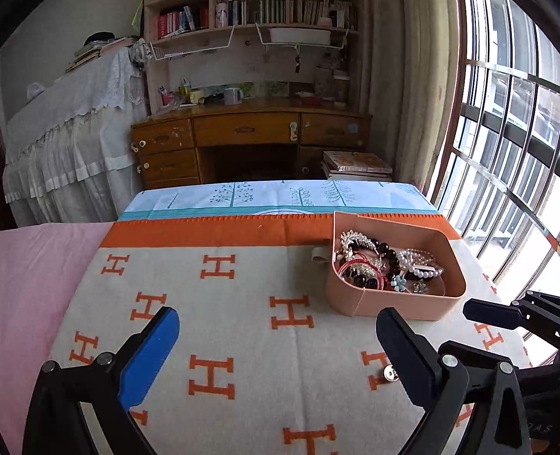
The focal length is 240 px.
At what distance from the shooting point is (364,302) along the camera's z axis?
0.224m

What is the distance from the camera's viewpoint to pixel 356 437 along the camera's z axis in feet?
0.441

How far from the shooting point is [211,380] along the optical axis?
18.1 centimetres

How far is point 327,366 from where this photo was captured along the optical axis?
7.69 inches

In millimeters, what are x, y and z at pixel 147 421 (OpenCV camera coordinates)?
(-124, 179, 136)

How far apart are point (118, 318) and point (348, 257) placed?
299mm

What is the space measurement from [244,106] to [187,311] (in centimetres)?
103.2

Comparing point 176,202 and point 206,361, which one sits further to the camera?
point 176,202

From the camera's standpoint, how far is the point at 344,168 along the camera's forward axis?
0.824 metres

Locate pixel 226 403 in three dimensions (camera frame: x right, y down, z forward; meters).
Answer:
(-0.048, 0.157, 0.164)

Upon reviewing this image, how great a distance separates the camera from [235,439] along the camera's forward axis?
0.446 ft

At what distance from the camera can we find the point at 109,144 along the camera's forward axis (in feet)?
3.042

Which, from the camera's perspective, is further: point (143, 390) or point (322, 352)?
point (322, 352)

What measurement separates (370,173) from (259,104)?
64.0cm

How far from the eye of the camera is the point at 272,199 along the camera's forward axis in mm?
437

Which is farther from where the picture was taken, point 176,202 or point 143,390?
point 176,202

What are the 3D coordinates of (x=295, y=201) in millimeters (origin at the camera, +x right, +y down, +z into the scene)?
(29, -49, 434)

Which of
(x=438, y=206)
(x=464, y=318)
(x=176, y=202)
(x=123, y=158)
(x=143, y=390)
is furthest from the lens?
(x=123, y=158)

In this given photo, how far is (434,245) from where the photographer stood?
0.987 ft

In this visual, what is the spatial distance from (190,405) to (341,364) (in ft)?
0.492

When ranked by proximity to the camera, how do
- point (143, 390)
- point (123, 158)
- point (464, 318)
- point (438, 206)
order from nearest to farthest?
point (143, 390), point (464, 318), point (438, 206), point (123, 158)

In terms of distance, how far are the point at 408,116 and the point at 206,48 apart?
3.535 ft

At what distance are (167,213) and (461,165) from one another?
988 millimetres
